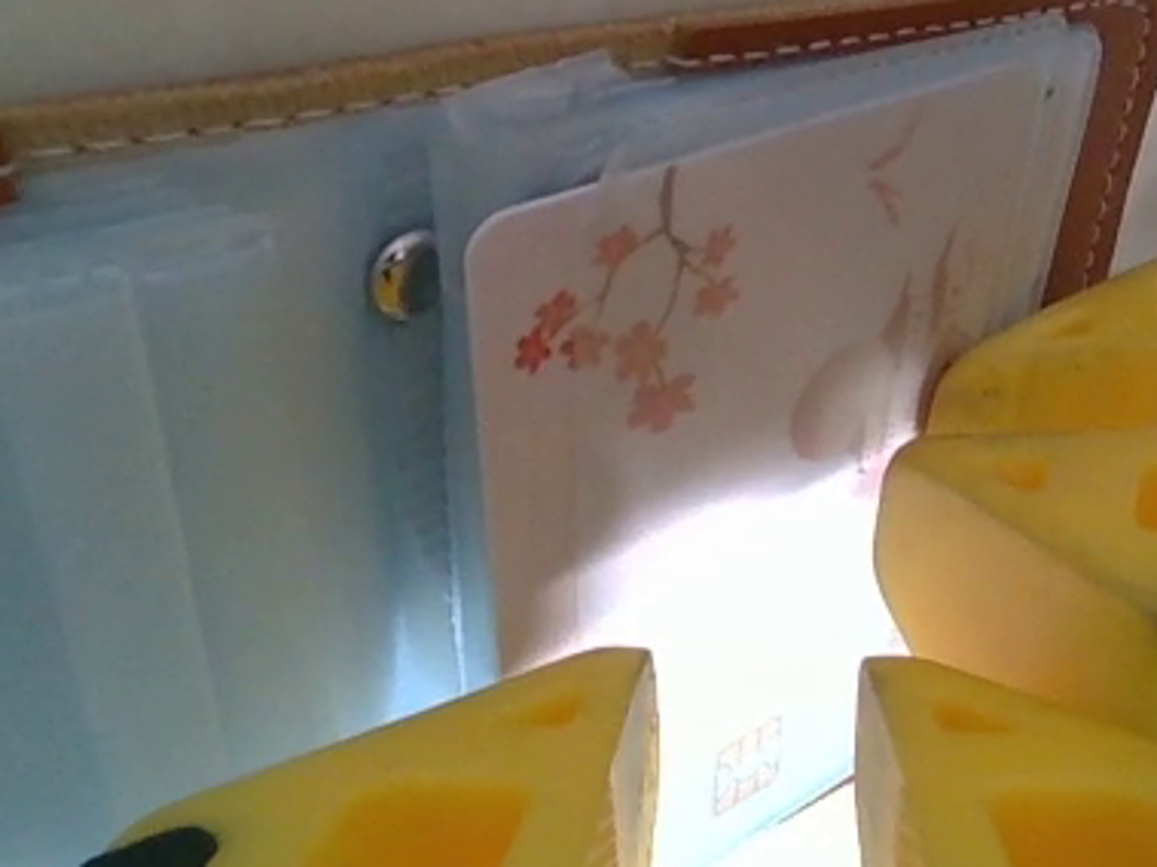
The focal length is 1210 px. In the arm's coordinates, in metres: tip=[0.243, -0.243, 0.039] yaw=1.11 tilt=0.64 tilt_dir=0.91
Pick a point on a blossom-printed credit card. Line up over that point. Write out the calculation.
Blossom-printed credit card: at (709, 416)
Where the gripper would land: (650, 583)
Error right in the picture ≈ 0.007 m
Error up in the picture ≈ 0.015 m
Picture right, in the arm's axes = (cos(yaw), sin(yaw)) = (cos(1.11), sin(1.11)) = (0.445, 0.896)
Picture up, in the arm's axes = (-sin(yaw), cos(yaw)) = (-0.896, 0.445)
Move = error right × picture right + error up × picture up = 0.007 × (0.445, 0.896) + 0.015 × (-0.896, 0.445) = (-0.010, 0.013) m
Goal = tip + move = (0.243, -0.243) + (-0.010, 0.013) = (0.233, -0.230) m
Distance to move = √((-0.010)² + 0.013²) = 0.016 m
Lined up before moving (within 0.02 m)? 0.016 < 0.02, so yes
